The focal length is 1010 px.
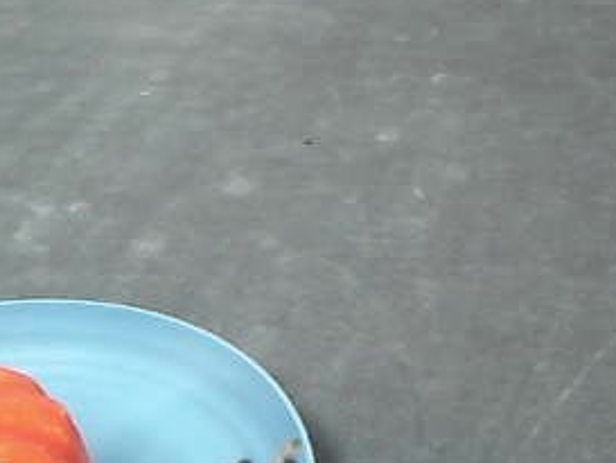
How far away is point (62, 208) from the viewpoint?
0.469 metres

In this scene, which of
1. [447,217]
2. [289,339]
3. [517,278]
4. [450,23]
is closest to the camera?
[289,339]

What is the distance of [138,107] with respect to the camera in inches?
22.44

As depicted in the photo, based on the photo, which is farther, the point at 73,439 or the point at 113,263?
the point at 113,263

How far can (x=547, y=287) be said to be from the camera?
39.3 centimetres

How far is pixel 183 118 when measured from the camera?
55.4 centimetres

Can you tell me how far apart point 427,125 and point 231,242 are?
0.146m

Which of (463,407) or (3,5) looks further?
(3,5)

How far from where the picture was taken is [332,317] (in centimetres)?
38.2

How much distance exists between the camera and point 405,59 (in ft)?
2.012

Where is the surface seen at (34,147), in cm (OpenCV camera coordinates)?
(-14.3, -4.4, 53.0)

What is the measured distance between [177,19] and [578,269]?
396 millimetres

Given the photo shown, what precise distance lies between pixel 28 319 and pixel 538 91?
1.061 feet

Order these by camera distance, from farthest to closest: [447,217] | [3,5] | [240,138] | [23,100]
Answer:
[3,5], [23,100], [240,138], [447,217]

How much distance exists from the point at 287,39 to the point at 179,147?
16.5cm

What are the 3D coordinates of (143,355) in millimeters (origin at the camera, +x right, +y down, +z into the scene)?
(-56, 42, 340)

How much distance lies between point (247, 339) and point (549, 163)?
0.624 ft

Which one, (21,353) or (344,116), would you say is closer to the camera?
(21,353)

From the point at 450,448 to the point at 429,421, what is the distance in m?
0.014

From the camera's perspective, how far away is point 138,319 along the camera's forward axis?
0.343 m

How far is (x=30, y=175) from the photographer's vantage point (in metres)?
0.502

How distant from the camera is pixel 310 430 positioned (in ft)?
1.072

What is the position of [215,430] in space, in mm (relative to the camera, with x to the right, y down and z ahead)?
(-29, 63, 317)
